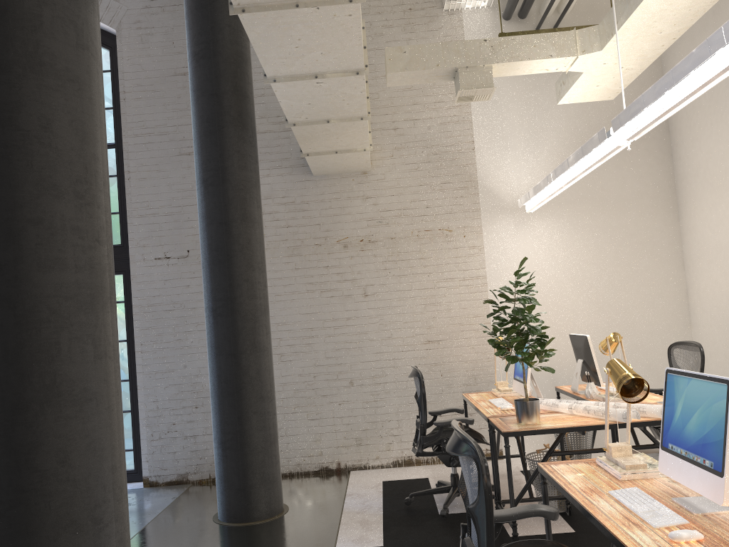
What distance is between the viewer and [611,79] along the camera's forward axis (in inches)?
181

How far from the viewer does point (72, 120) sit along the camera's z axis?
6.79 ft

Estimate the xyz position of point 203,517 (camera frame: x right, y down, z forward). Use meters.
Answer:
(-1.32, 1.91, 5.15)

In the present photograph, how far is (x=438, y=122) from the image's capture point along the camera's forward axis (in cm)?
648

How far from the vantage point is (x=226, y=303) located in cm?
500

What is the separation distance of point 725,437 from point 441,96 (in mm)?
5049

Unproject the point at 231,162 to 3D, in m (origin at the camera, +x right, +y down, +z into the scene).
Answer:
(-1.07, -0.97, 5.07)

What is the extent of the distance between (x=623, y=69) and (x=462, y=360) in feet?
10.1

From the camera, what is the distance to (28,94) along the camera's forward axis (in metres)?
1.98

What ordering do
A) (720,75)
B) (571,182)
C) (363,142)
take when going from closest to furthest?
(720,75) < (571,182) < (363,142)

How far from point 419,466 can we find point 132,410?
120 inches

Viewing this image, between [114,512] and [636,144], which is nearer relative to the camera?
[114,512]

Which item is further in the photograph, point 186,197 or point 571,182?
point 186,197

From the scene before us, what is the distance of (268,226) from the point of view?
21.2 ft

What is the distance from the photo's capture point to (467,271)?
6.39 meters

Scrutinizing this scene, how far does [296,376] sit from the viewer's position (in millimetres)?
6372

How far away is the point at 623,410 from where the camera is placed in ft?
12.5

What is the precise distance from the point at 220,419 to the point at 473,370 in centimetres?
261

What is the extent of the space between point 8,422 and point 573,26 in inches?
241

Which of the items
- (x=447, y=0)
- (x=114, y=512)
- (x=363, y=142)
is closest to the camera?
(x=114, y=512)

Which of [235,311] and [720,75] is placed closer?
[720,75]

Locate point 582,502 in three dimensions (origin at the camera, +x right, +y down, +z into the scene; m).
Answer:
(0.85, 0.85, 2.45)

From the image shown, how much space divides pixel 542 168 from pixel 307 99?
10.2 feet
